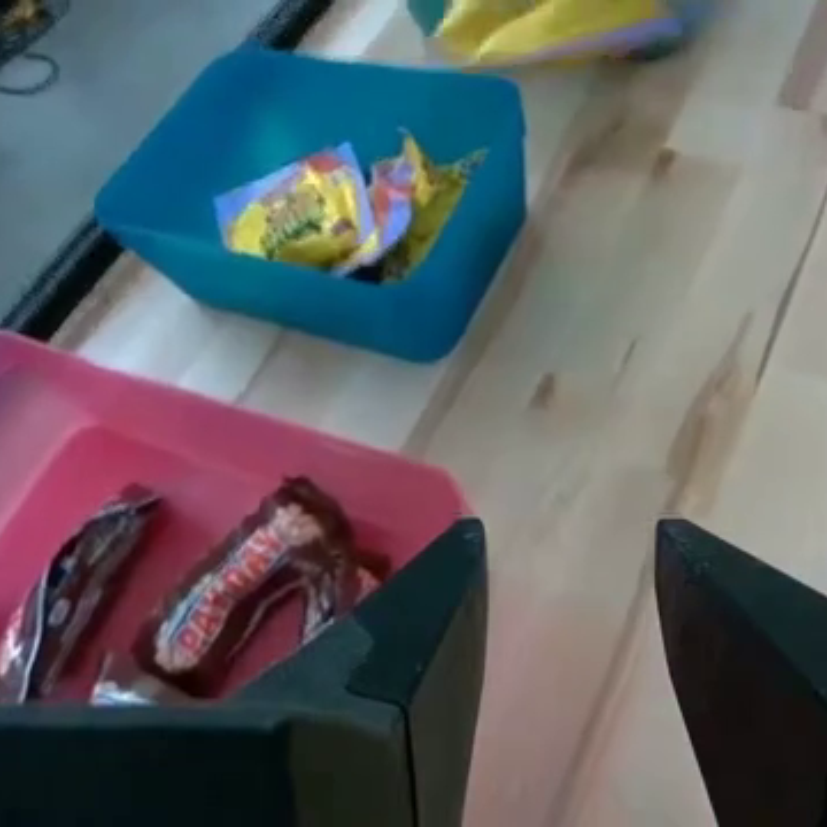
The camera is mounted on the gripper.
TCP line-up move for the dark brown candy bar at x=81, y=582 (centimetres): left by 18.5 / down by 11.1
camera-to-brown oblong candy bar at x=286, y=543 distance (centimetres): 28.5
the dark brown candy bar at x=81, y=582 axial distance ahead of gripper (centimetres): 16.6
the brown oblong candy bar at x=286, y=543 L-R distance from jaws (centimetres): left by 9.5
